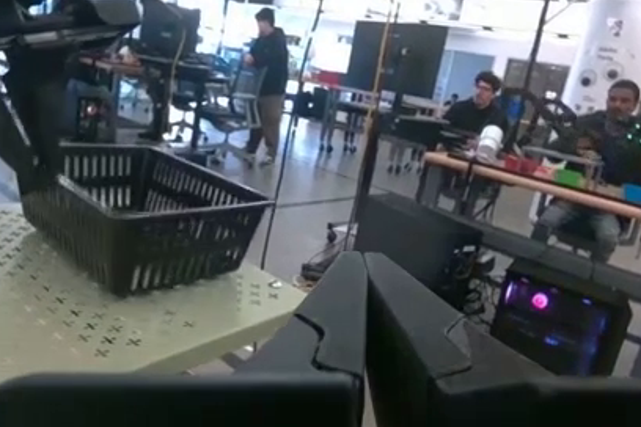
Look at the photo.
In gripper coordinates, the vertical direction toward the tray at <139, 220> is down.
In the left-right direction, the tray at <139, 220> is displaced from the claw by 9.9 centimeters to the left.
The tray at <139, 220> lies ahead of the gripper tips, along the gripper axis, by 13.0 centimeters.
